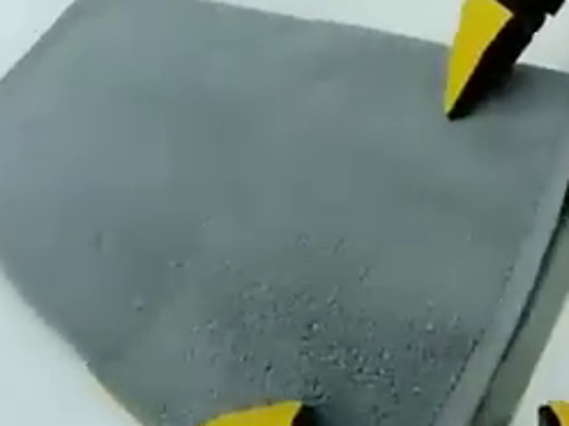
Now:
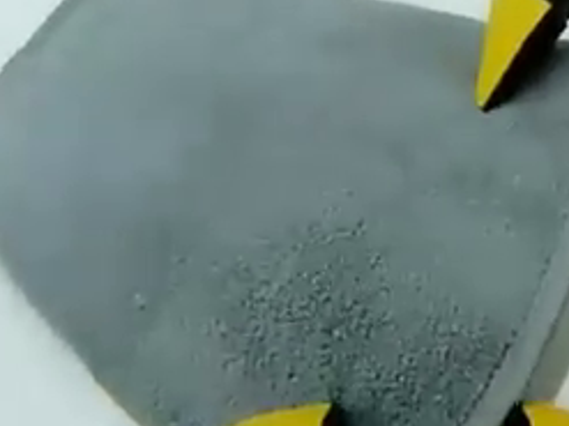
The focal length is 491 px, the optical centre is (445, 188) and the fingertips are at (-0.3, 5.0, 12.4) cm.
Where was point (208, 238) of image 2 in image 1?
[200, 246]
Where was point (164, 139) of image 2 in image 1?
[156, 154]
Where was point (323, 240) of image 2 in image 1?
[307, 247]
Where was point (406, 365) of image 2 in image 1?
[386, 359]
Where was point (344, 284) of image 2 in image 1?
[325, 284]
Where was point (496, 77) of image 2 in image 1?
[460, 85]
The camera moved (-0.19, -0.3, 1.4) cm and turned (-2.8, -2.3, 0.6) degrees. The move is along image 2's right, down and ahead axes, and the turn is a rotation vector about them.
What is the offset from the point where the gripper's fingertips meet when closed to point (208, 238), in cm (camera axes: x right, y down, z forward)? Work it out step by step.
Match in image 1: (200, 246)
Lens distortion: too large to triangulate
Estimated depth ≈ 14.9 cm
Right of the camera ≈ -7.9 cm
Down from the camera ≈ 1.7 cm
From the fingertips = (right, down, depth) - fingertips = (-7.9, 1.7, 14.9) - (-0.3, 5.0, 12.4) = (-7.6, -3.3, 2.5) cm
Would the fingertips close on that exact spot? no
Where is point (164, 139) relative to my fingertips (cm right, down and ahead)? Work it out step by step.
Match in image 1: (156, 154)
Lens distortion: too large to triangulate
Estimated depth ≈ 17.4 cm
Right of the camera ≈ -11.3 cm
Down from the camera ≈ -2.0 cm
From the fingertips = (right, down, depth) - fingertips = (-11.3, -2.0, 17.4) - (-0.3, 5.0, 12.4) = (-11.0, -7.0, 5.0) cm
Would the fingertips close on that exact spot? no
